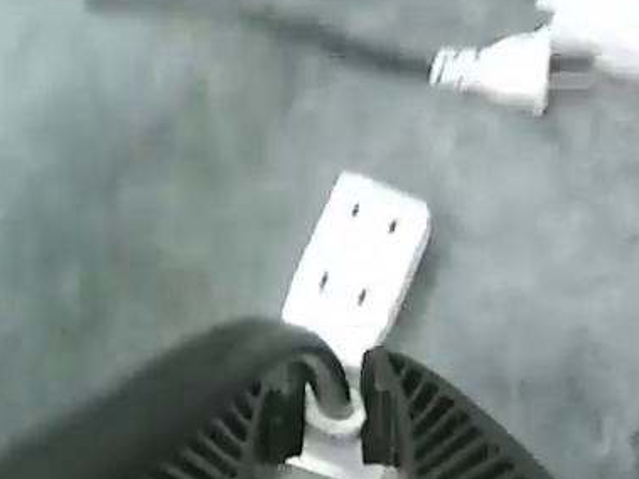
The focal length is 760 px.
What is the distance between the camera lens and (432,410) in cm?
11.3

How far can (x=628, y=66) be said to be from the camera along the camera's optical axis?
247 mm

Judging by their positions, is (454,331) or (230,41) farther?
(230,41)

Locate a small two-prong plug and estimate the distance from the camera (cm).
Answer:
(496,68), 24.8 cm

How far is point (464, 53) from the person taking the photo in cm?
25.8

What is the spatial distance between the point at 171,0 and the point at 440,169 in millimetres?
118

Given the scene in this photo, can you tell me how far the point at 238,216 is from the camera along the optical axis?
252mm

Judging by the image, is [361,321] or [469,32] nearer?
[361,321]

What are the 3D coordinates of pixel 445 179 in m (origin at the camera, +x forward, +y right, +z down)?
(0.248, 0.041, -0.020)

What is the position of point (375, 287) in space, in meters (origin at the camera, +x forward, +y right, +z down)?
(0.213, 0.016, 0.013)

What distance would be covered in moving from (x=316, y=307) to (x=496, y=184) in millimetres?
76

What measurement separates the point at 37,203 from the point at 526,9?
0.591ft

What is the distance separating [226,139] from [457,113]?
79 mm

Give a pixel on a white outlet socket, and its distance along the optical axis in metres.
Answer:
[361, 248], 0.217 metres

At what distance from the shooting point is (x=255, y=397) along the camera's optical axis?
4.48 inches

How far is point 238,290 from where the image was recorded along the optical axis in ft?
0.800

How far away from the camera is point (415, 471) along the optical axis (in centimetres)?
10.1

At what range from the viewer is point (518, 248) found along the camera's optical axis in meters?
0.238

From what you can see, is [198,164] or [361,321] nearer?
[361,321]
